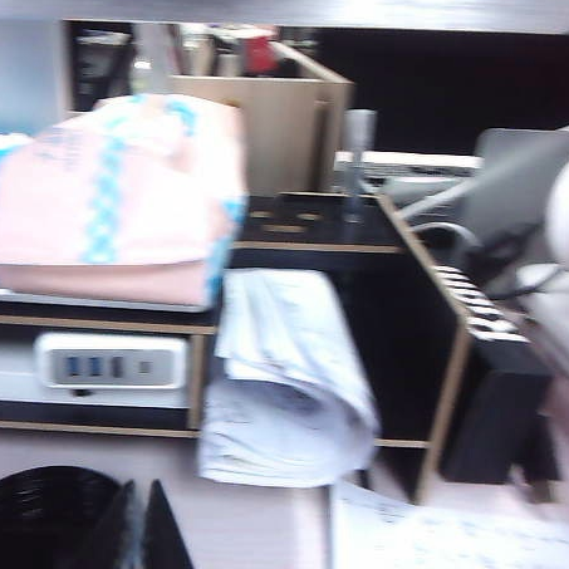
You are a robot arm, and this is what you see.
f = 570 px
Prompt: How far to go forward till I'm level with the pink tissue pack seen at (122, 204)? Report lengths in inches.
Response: Approximately 7.2 in.

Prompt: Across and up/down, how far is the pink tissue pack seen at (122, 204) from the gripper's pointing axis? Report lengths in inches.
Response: Move 1.3 in to the left and 1.4 in down.

